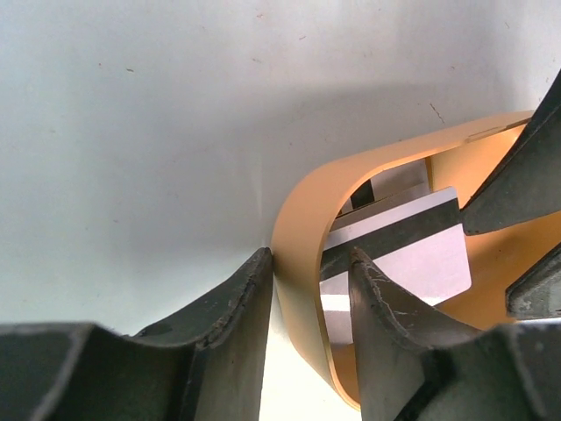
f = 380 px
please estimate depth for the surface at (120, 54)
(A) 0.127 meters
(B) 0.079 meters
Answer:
A
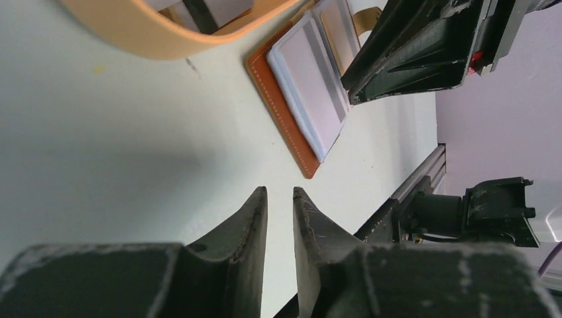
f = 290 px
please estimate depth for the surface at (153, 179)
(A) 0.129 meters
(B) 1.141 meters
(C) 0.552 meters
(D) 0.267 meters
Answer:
A
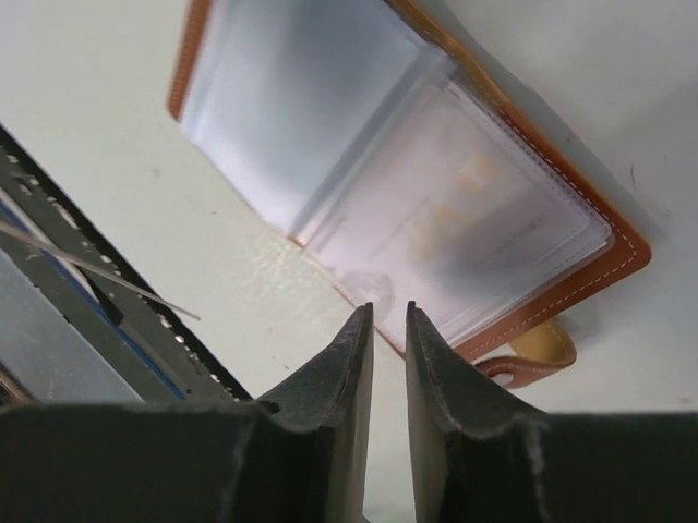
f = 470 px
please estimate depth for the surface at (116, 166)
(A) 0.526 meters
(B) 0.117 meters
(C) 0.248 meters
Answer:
C
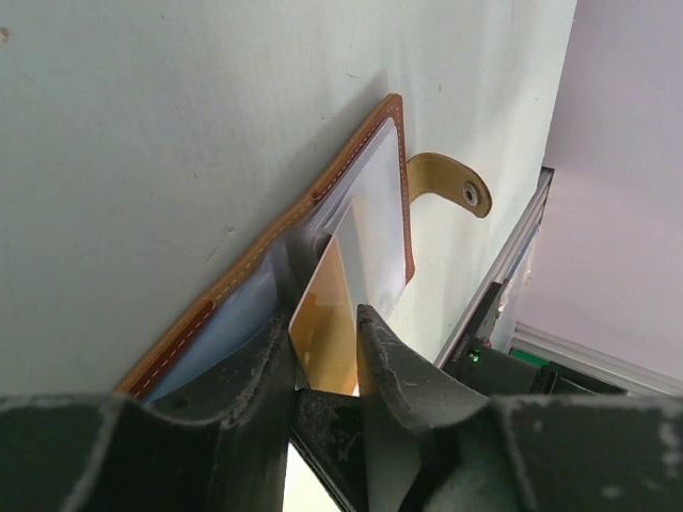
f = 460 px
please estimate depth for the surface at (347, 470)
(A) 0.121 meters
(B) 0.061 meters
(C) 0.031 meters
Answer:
A
